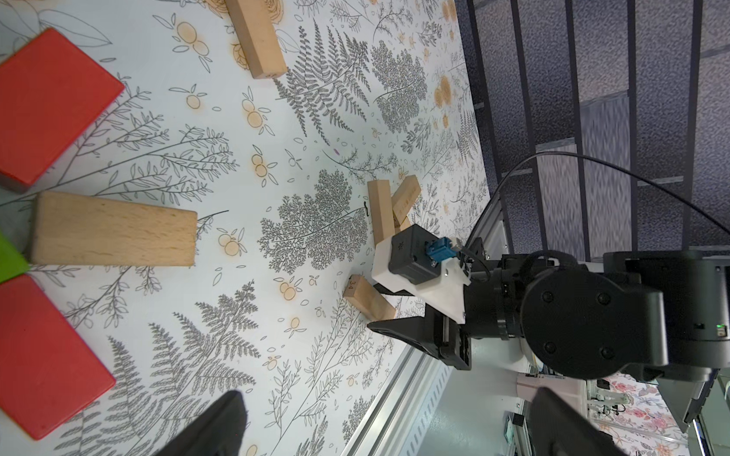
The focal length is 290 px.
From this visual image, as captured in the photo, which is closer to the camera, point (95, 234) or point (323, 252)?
point (95, 234)

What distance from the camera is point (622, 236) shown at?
25.26 inches

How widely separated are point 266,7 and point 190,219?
0.183m

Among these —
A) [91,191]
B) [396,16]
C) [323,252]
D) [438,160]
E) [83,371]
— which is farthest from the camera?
[438,160]

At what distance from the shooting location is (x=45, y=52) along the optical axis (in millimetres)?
133

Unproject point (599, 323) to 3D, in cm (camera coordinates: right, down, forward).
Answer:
(13.4, 5.1, 15.8)

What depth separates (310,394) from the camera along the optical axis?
258mm

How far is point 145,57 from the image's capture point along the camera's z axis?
18.5 cm

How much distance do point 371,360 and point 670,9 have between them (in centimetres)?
71.9

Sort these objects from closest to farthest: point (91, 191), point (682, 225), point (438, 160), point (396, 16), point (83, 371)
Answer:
point (83, 371), point (91, 191), point (396, 16), point (438, 160), point (682, 225)

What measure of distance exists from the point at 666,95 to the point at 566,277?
0.610 metres

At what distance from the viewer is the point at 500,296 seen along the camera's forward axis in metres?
0.247

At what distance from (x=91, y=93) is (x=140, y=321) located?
11.1 centimetres

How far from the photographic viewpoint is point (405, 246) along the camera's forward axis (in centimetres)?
21.5

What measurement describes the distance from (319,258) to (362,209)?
8.1 centimetres

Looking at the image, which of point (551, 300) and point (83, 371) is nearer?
point (83, 371)

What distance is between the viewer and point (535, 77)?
616 mm

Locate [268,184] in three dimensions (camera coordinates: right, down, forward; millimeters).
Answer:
(-76, -32, 240)

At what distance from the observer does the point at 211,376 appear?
0.652ft

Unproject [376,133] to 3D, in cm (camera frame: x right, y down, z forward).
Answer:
(1.5, -10.6, 35.6)

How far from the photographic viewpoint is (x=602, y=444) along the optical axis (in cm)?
6.6

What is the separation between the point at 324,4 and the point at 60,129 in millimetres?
253

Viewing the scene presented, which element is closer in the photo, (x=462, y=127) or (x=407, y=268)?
(x=407, y=268)
